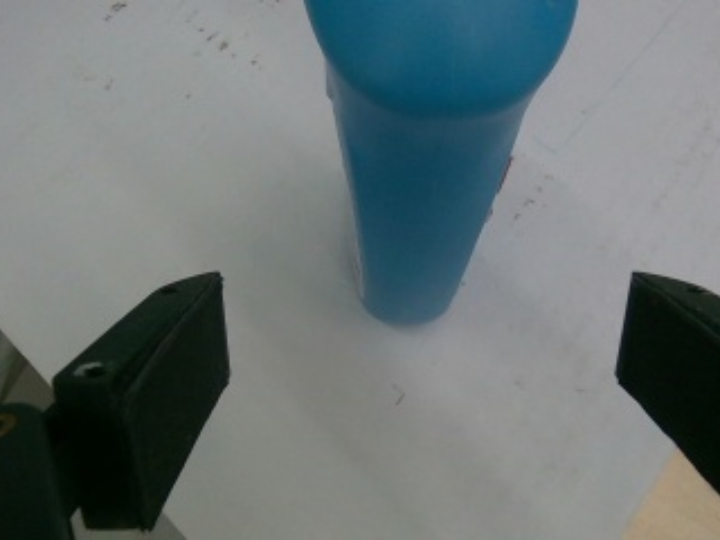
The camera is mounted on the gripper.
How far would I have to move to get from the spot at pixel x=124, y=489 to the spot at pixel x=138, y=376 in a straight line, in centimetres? 1.6 cm.
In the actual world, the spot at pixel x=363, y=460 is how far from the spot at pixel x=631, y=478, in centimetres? 11.4 cm.
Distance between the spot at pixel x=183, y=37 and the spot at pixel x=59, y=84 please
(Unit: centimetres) 7.5 cm.
